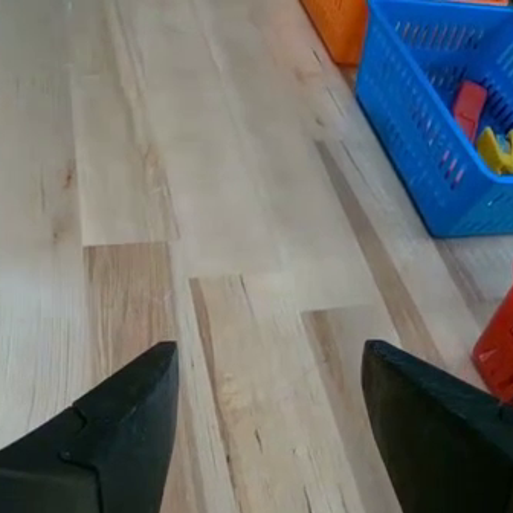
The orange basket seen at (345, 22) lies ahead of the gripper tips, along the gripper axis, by 26.0 cm.
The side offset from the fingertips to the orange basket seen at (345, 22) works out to 6.3 cm to the right.
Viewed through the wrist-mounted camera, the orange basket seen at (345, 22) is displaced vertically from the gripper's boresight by 9.7 cm up.
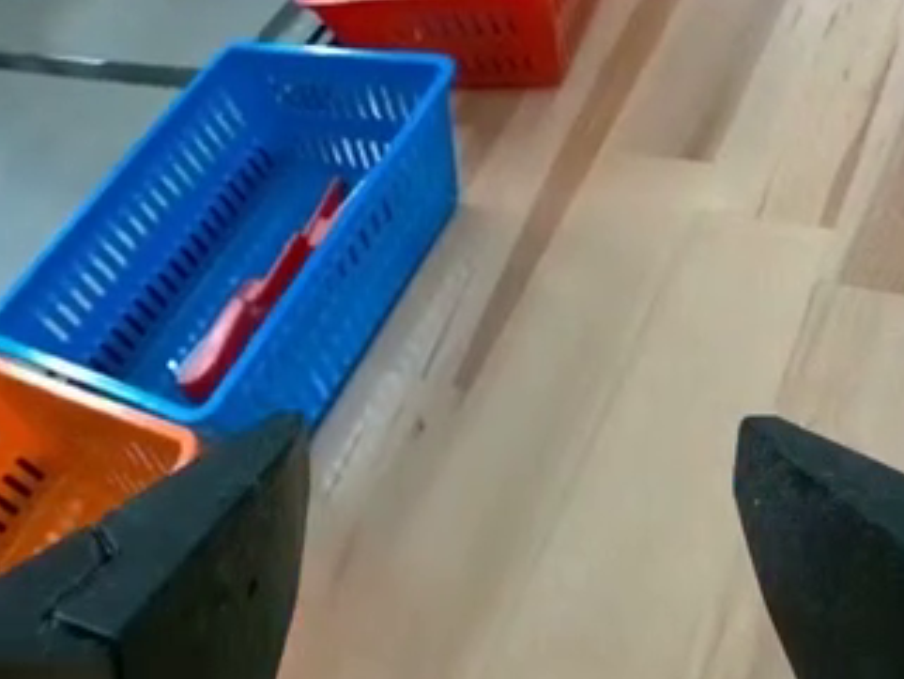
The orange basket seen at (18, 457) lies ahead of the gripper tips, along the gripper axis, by 17.9 cm.
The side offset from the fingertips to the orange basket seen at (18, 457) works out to 15.7 cm to the left.
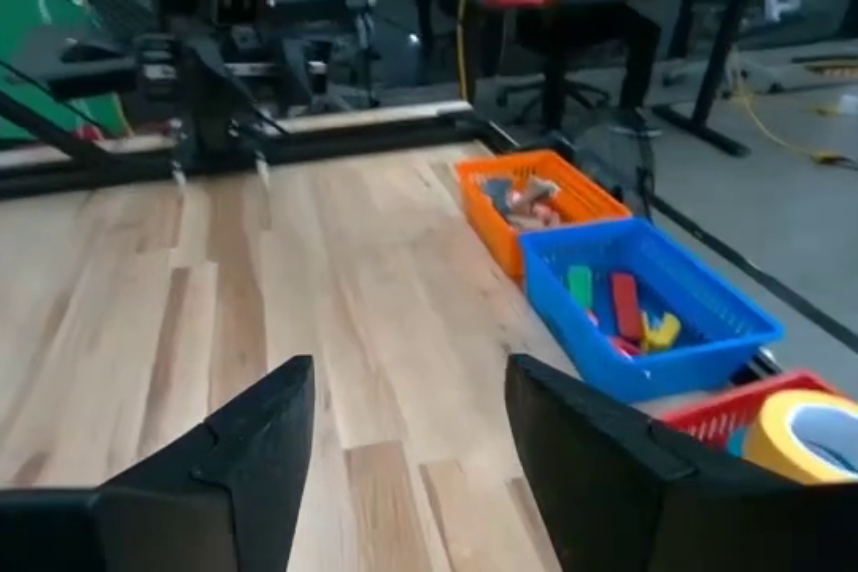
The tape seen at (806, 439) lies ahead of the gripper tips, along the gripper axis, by 9.6 cm.
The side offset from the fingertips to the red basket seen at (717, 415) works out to 17.6 cm to the right.
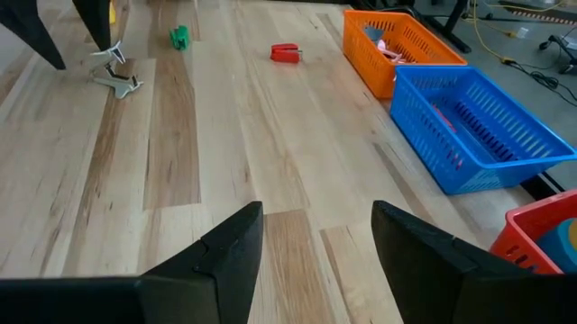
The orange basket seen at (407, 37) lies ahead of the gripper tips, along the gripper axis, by 38.6 cm.
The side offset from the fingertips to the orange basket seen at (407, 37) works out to 16.1 cm to the right.
